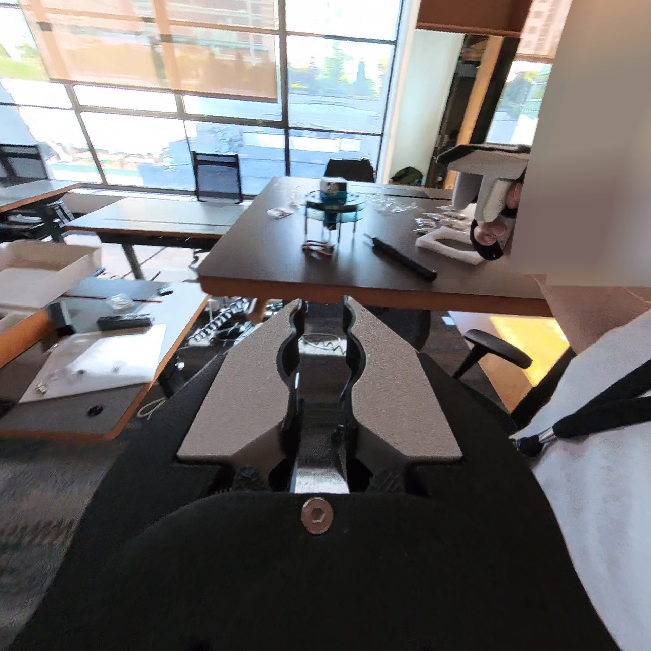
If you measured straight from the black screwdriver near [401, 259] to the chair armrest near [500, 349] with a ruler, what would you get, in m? around 0.79m
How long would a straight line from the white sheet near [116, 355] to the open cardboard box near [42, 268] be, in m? around 0.64m
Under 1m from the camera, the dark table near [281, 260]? yes
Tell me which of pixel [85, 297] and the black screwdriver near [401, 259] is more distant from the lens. pixel [85, 297]
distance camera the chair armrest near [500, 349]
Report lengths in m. around 1.02m
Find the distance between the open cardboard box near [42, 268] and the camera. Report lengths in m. around 1.12m
